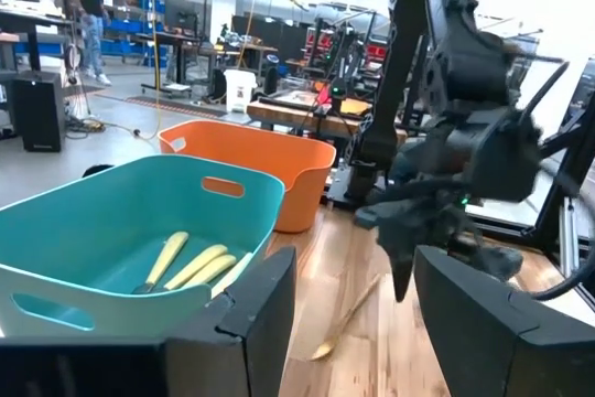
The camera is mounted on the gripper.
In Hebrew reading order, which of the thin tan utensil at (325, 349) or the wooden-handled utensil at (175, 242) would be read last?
the wooden-handled utensil

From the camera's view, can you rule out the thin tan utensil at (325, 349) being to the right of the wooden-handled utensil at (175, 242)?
no

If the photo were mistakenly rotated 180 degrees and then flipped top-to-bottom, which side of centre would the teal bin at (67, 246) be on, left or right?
right

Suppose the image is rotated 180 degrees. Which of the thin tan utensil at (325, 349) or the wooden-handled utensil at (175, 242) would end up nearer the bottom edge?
the wooden-handled utensil

